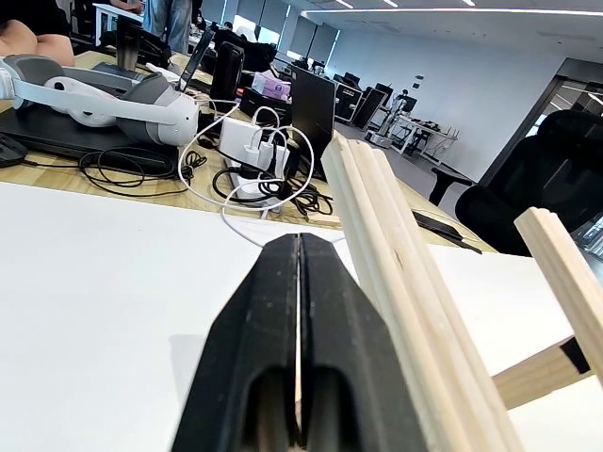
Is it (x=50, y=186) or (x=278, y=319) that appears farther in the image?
(x=50, y=186)

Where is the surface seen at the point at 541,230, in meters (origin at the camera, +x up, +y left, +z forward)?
(0.002, -0.153, 0.181)

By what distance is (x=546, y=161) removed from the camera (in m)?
1.201

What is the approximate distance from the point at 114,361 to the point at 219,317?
0.723 ft

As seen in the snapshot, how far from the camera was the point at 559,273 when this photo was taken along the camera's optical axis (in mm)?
172

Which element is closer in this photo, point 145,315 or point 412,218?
point 412,218

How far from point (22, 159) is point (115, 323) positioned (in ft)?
1.028

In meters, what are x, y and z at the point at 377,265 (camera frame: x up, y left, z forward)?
(-0.013, -0.032, 0.117)

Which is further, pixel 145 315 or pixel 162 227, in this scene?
pixel 162 227

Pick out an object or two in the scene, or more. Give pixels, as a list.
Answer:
- white headset (95, 89)

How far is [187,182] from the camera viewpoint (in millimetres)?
501

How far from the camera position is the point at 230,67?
0.929 metres

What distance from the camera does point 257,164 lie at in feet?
1.802

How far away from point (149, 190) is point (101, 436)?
34.2 cm

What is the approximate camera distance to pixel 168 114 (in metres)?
0.475

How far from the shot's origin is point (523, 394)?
19.6 centimetres

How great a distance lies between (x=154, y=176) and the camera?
47.7cm

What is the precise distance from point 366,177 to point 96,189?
412 mm
